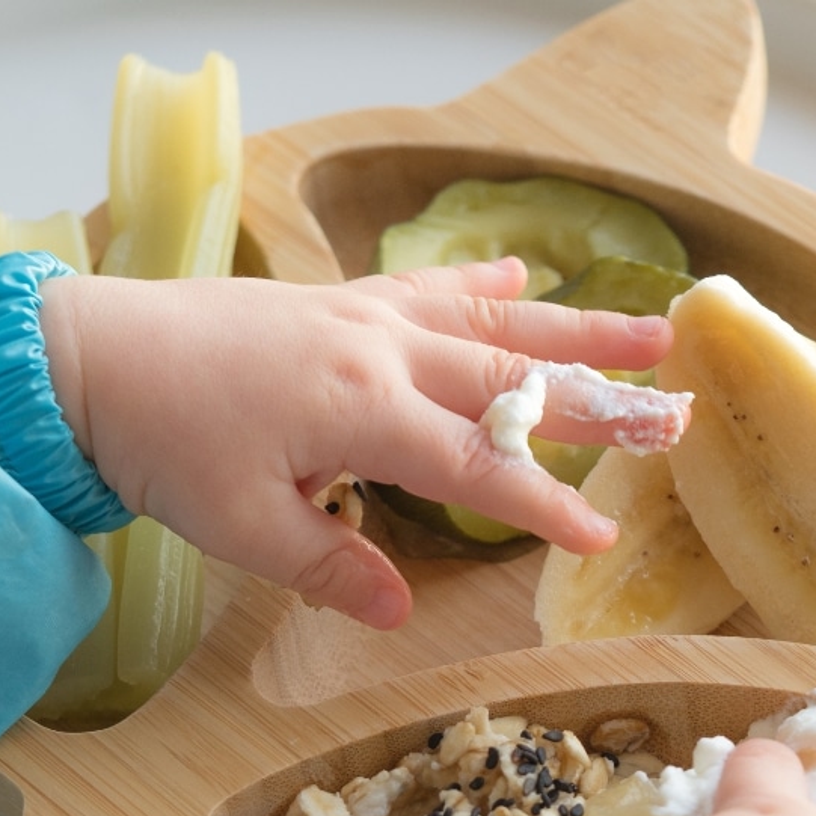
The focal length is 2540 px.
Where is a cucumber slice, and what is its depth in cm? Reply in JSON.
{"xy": [531, 230], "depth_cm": 44.9}
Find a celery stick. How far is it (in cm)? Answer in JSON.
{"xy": [144, 243], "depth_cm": 43.7}
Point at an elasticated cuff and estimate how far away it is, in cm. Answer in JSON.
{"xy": [26, 397], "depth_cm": 37.2}
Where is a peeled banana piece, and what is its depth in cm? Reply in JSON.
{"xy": [671, 540], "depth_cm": 41.3}
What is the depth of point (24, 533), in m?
0.373
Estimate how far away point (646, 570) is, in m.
0.411
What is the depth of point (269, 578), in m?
0.389
